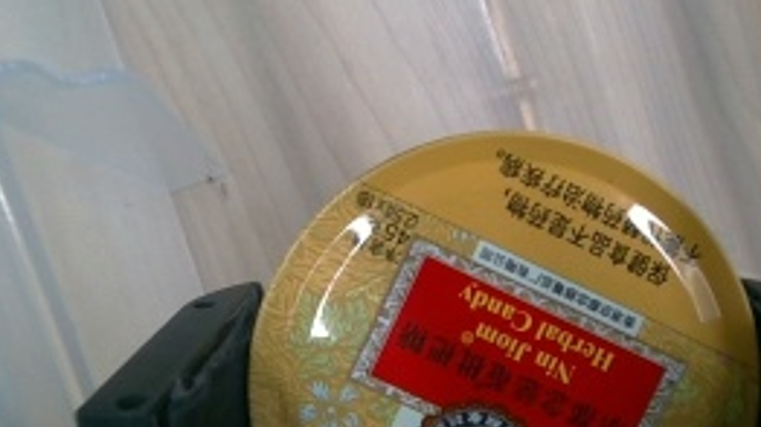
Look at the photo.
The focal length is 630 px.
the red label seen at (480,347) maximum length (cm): 3
